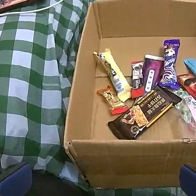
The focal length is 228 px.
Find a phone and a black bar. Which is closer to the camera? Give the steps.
Phone: at (12, 0), depth ≈ 42.8 cm
Black bar: at (143, 111), depth ≈ 35.8 cm
Comparison: 35.8 < 42.8
Closer: black bar
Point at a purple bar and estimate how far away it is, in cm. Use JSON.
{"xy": [170, 65], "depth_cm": 40.7}
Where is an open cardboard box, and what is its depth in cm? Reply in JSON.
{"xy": [174, 162], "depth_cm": 26.6}
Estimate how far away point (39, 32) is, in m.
0.390
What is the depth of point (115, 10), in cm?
46.3
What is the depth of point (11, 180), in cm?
10.9
